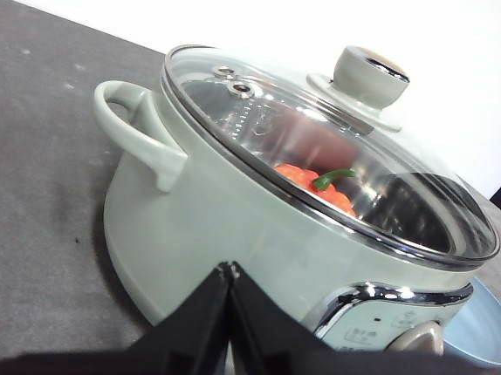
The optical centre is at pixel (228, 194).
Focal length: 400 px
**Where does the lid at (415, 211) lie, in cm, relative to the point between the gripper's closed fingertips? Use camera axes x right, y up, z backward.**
(13.9, 1.5, -16.4)

